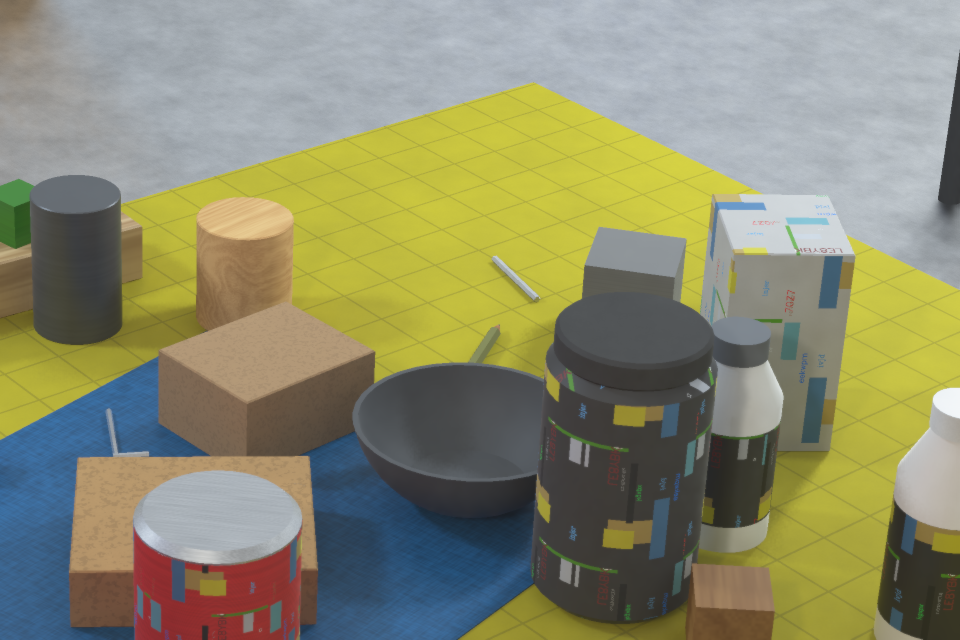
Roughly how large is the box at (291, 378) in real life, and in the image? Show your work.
Actual span ≈ 11.6 cm
Edge pixels: (158, 381), (373, 377)
Apparent span = √((373 - 158)² + (381 - 377)²) = 215 px
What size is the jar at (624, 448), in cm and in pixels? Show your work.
Actual span ≈ 16.1 cm
Edge pixels: (612, 623), (636, 292)
Apparent span = √((636 - 612)² + (623 - 292)²) = 332 px
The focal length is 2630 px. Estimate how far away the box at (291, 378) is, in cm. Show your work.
Distance = focal length × actual span / apparent span = 2630 × 11.6 / 215 = 141.9 cm
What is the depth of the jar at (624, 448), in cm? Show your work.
Distance = focal length × actual span / apparent span = 2630 × 16.1 / 332 = 127.5 cm
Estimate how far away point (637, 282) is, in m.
1.512
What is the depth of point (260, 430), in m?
1.379
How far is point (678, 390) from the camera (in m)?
1.228
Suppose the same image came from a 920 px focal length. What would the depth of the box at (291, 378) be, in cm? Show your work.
Distance = focal length × actual span / apparent span = 920 × 11.6 / 215 = 49.6 cm
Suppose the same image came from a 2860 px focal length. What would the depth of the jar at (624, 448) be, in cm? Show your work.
Distance = focal length × actual span / apparent span = 2860 × 16.1 / 332 = 138.7 cm
